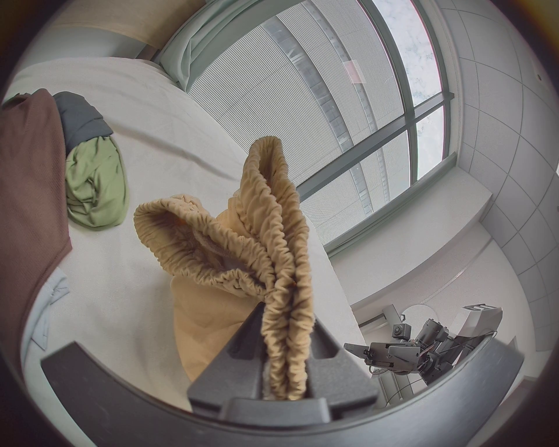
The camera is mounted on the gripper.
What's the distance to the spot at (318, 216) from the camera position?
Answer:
1.72 m
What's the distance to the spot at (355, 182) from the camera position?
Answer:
1.50 m
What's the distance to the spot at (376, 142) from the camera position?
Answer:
1.18 m
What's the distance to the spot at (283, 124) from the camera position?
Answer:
1.02 m
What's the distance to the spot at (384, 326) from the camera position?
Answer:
1.72 m
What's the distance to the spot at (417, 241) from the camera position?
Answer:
1.48 m
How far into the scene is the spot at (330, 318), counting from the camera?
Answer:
0.54 m
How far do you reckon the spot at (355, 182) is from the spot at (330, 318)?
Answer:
1.41 m
